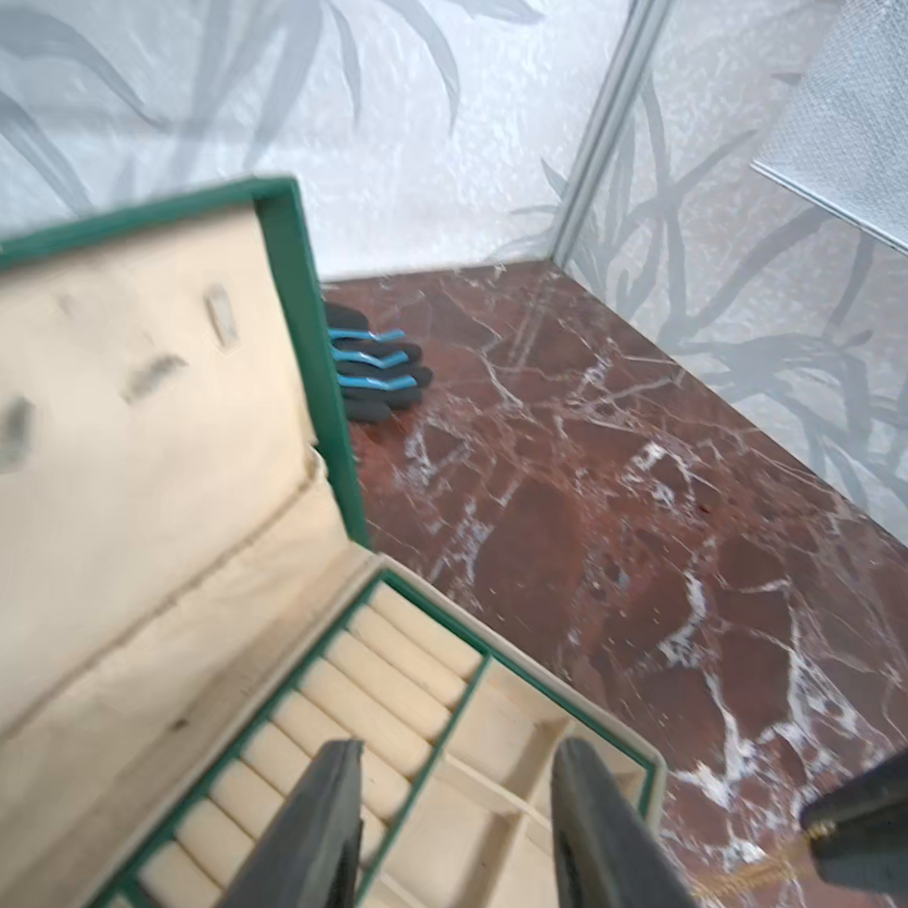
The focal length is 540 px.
Please report the distance between the lens and the glove at pixel (384, 381). [inches] A rough figure will do. Format: JSON
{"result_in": 17}
